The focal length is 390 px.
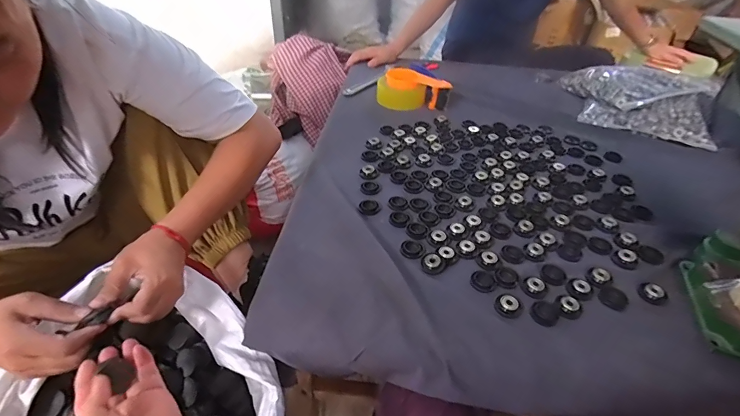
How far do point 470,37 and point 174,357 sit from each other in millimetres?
1557

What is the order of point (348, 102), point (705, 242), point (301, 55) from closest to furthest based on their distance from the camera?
point (705, 242) < point (348, 102) < point (301, 55)

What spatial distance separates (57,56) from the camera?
0.439 meters

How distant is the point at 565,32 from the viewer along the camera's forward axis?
2.409m

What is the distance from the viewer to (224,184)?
53.0 centimetres

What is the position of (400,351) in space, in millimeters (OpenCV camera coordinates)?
(35, 161, 432)

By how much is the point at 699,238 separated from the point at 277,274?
0.619 metres

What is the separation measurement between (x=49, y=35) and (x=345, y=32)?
2.502 metres

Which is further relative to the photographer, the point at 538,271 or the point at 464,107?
the point at 464,107

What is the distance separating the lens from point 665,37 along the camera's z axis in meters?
2.054

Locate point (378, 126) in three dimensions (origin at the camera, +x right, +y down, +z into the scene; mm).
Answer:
(18, -175, 831)

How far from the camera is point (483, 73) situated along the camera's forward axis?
1.053m

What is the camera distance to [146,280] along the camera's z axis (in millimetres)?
423

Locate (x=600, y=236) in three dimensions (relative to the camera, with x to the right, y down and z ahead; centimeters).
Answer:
(35.3, 4.4, 59.1)

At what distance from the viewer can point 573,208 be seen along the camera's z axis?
639mm

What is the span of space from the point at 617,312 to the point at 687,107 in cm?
66.4

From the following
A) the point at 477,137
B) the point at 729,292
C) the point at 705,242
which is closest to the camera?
the point at 729,292

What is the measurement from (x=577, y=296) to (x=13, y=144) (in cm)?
73.9

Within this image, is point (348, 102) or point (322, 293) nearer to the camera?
point (322, 293)

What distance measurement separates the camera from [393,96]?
91.0cm

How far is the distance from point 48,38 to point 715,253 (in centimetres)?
88.2

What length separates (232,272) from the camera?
665mm
